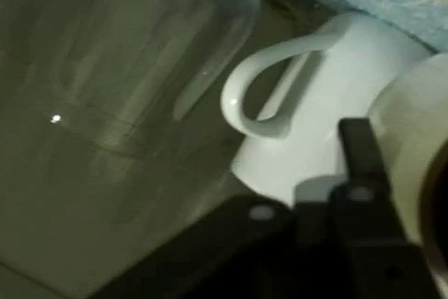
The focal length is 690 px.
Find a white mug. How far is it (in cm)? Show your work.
Position in the image: (356, 53)
Opposite edges: (244, 183), (365, 16)
Size in pixels = sqrt((365 - 244)^2 + (183 - 16)^2) = 206 px
Actual size ≈ 9.7 cm
Distance from the camera = focal length * actual size / size in pixels = 690 * 9.7 / 206 = 32.5 cm
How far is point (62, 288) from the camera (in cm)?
51.2
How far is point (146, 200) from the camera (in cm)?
50.3
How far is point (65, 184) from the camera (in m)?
0.503
